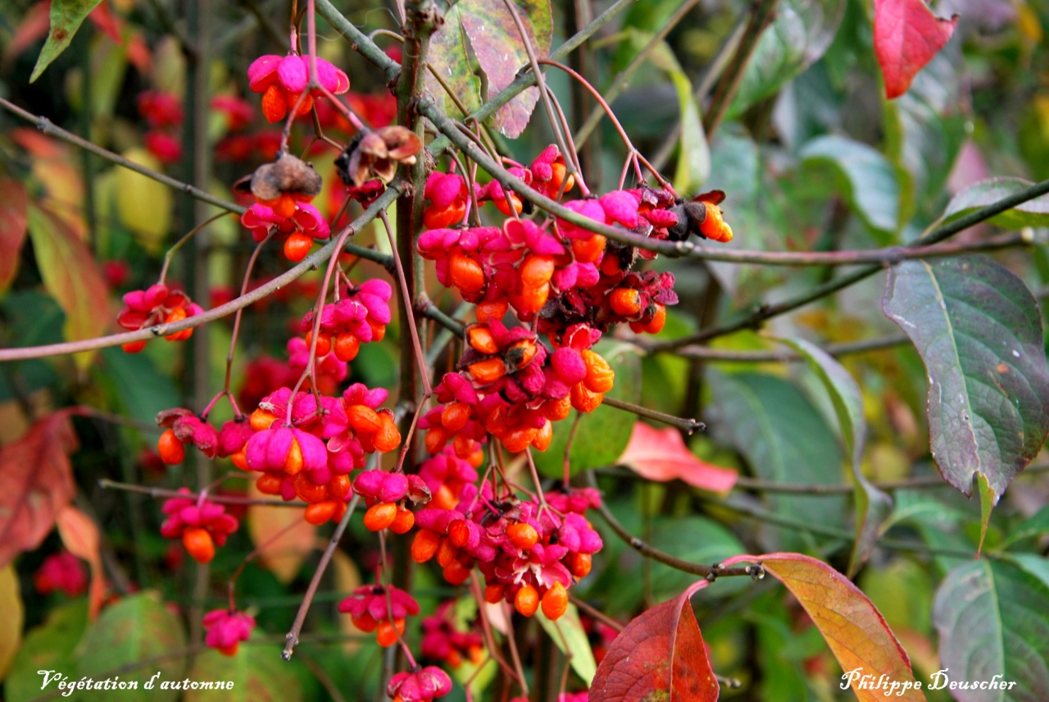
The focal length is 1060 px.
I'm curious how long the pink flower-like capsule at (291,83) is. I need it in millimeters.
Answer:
14 mm.
